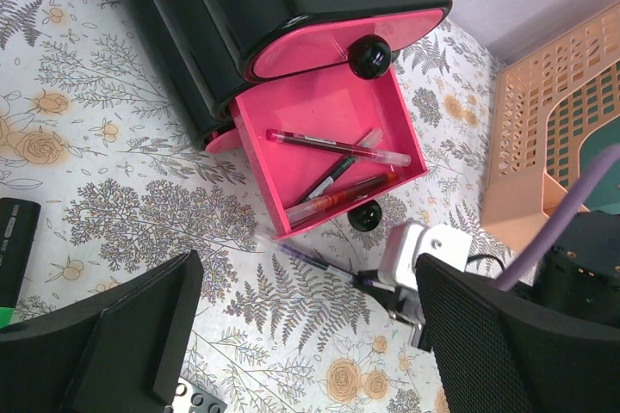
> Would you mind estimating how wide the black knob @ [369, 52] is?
2.9cm.
